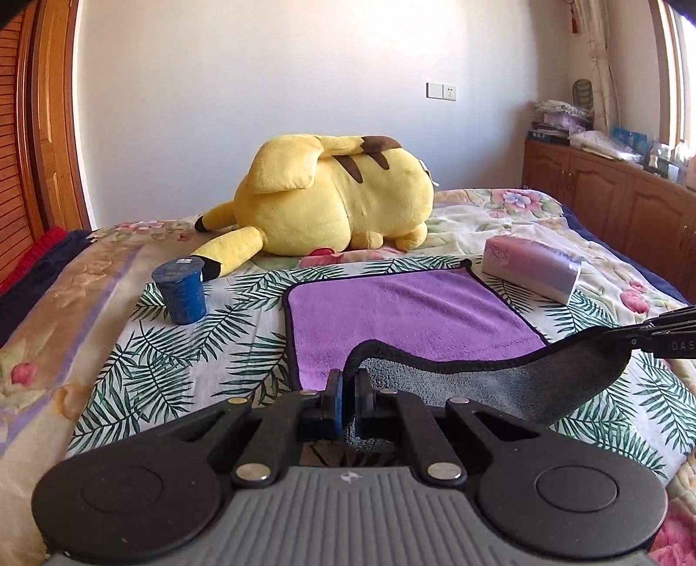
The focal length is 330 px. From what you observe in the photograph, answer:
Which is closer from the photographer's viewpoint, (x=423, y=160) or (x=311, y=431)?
(x=311, y=431)

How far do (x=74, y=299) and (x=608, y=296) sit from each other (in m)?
0.917

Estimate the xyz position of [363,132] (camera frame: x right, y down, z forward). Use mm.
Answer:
(58, -810, 1400)

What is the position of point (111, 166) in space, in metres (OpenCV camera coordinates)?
(-1.201, -0.676, 1.183)

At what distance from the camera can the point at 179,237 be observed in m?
0.644

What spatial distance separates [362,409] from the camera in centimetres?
10.4

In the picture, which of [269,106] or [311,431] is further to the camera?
[269,106]

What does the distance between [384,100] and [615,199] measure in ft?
3.826

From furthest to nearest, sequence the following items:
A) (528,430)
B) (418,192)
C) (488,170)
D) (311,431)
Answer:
1. (488,170)
2. (418,192)
3. (311,431)
4. (528,430)

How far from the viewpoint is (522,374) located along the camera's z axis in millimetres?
206

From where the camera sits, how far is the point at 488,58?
4.108 ft

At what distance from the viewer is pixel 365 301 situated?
394mm

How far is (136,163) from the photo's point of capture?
1.219m

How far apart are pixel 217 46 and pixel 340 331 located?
1.496m

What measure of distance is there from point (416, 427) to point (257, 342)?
277 millimetres

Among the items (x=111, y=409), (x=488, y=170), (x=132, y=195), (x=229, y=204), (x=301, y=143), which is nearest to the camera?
(x=111, y=409)

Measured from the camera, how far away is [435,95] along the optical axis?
1.344 meters

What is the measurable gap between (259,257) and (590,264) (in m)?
0.675

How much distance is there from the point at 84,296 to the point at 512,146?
6.462ft

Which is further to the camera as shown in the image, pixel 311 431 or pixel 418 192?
pixel 418 192

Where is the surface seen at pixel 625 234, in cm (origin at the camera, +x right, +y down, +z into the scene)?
(117.2, -28.6, 99.3)

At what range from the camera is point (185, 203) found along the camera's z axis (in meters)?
1.394

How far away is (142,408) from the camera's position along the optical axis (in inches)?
9.39
